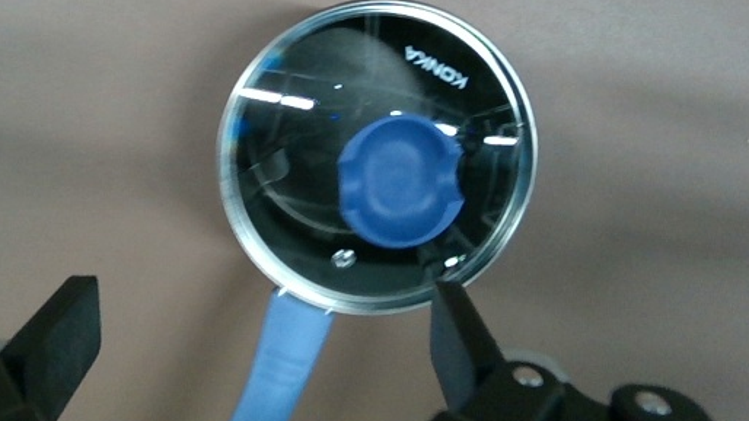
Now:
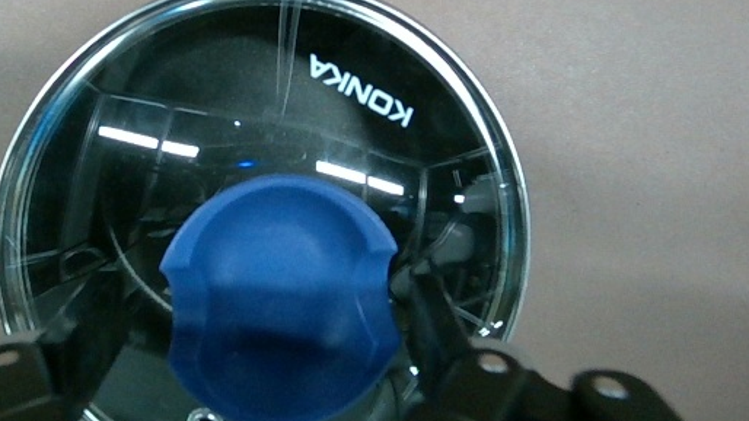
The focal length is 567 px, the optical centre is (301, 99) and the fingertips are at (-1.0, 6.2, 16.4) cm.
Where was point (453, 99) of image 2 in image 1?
[492, 73]
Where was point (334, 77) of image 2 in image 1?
[420, 60]
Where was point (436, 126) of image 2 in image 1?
[479, 89]
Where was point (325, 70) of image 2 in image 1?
[415, 55]
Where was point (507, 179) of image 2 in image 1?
[522, 122]
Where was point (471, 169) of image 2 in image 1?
[498, 119]
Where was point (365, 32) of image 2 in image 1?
[439, 33]
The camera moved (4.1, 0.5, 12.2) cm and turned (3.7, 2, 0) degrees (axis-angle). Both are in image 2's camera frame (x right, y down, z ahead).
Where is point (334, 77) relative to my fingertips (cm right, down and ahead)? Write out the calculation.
Same point in image 1: (420, 60)
Lens distortion: small
With the camera's turn undone = (420, 60) rotated by (-3.7, -2, 0) degrees = (399, 97)
Parallax in x = 399 - 334 = 65 px
Pixels from centre = 399 - 301 = 98 px
Depth = (focal length × move right - pixels from centre × move ahead) / parallax = (567 × 4.1 - 98 × 12.2) / 65 = (2324.7 - 1195.6) / 65 = 1129.1 / 65 = 17.4 cm
Right of the camera = (x - centre x) × depth / focal length = (334 - 301) × 17.4 / 567 = 1.0 cm
Down from the camera = (y - centre y) × depth / focal length = (77 - 99) × 17.4 / 567 = -0.7 cm
From the fingertips = (right, down, depth) - fingertips = (1.0, -0.7, 17.4) - (-1.0, 6.2, 16.4) = (2.0, -6.9, 1.0) cm
Would the fingertips close on that exact spot? no
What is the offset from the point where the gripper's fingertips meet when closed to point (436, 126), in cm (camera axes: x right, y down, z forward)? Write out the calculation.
Same point in image 1: (479, 89)
Lens distortion: small
With the camera's turn undone = (479, 89) rotated by (-3.7, -2, 0) degrees = (458, 126)
Parallax in x = 458 - 436 = 22 px
Pixels from centre = 458 - 301 = 157 px
Depth = (focal length × move right - pixels from centre × move ahead) / parallax = (567 × 4.1 - 157 × 12.2) / 22 = (2324.7 - 1915.4) / 22 = 409.3 / 22 = 18.6 cm
Right of the camera = (x - centre x) × depth / focal length = (436 - 301) × 18.6 / 567 = 4.4 cm
Down from the camera = (y - centre y) × depth / focal length = (126 - 99) × 18.6 / 567 = 0.9 cm
From the fingertips = (right, down, depth) - fingertips = (4.4, 0.9, 18.6) - (-1.0, 6.2, 16.4) = (5.4, -5.3, 2.2) cm
Would the fingertips close on that exact spot? no
